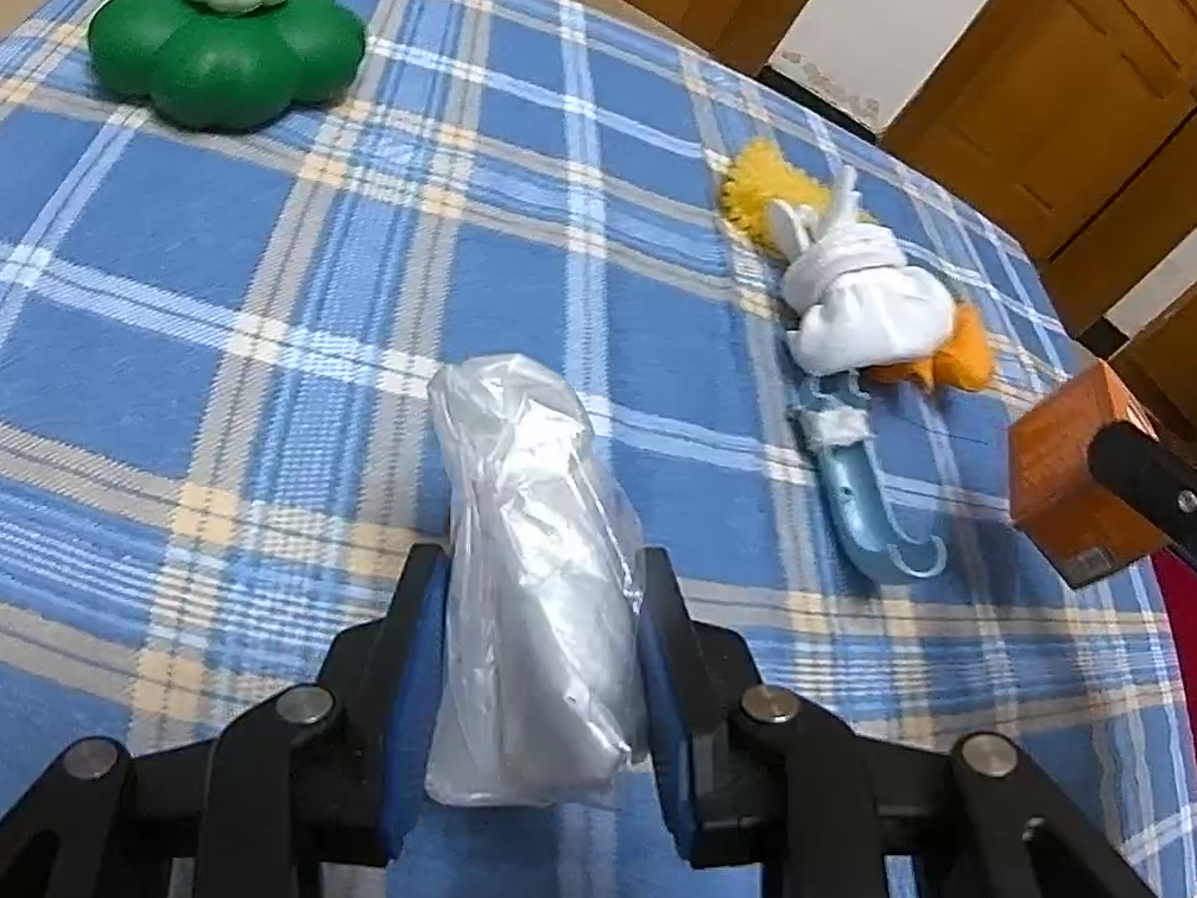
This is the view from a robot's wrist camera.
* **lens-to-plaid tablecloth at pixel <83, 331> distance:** 14.8 centimetres
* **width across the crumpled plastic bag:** 2.7 centimetres
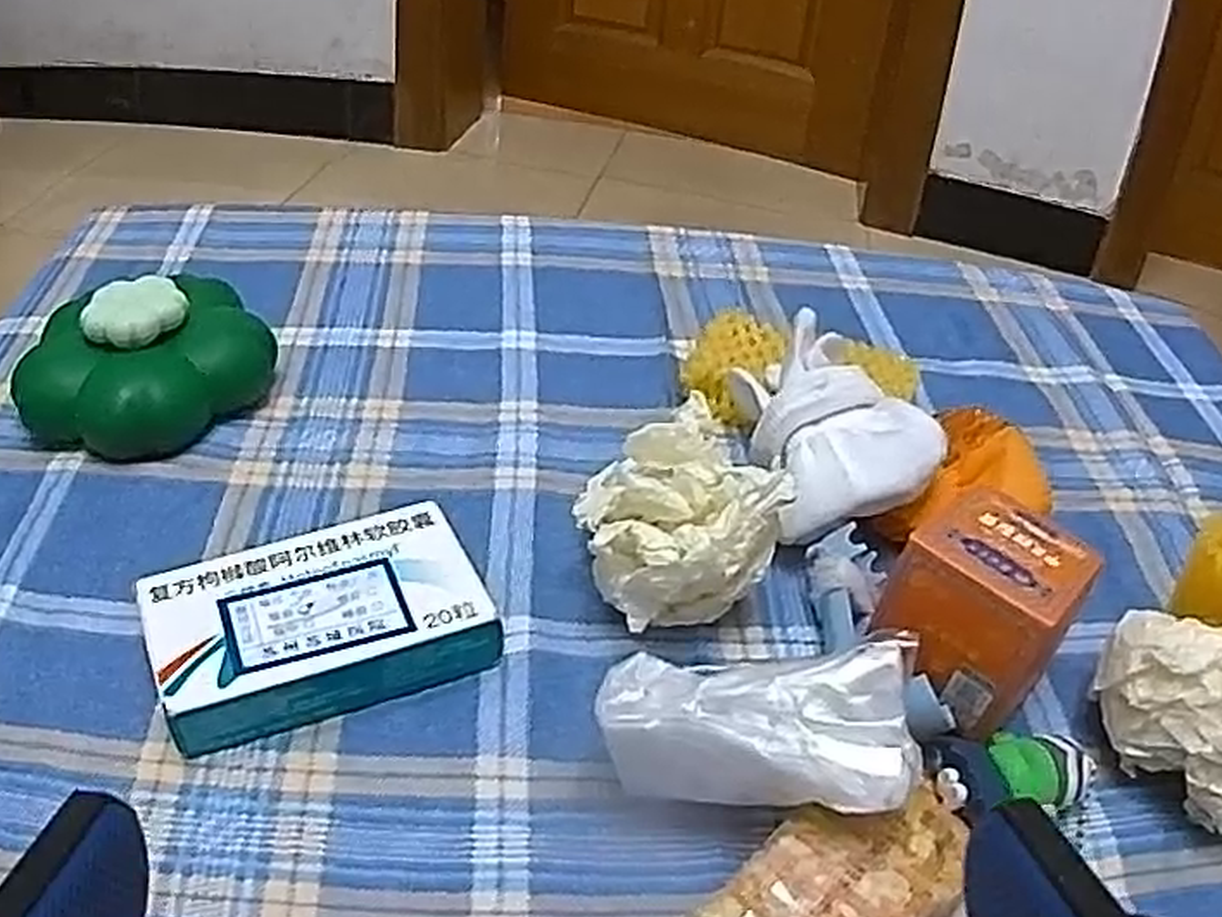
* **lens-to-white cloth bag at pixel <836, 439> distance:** 31.0 centimetres
